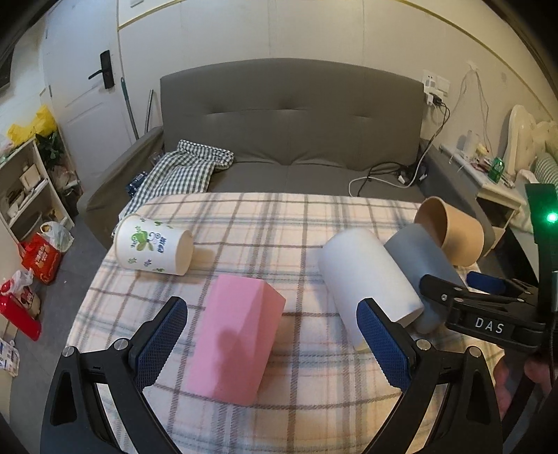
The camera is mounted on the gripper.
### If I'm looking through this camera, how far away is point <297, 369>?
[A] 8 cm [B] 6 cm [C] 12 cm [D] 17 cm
D

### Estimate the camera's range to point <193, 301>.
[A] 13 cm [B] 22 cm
B

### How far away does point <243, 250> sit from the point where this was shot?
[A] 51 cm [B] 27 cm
B

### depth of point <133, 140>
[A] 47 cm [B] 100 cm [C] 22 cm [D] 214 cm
B

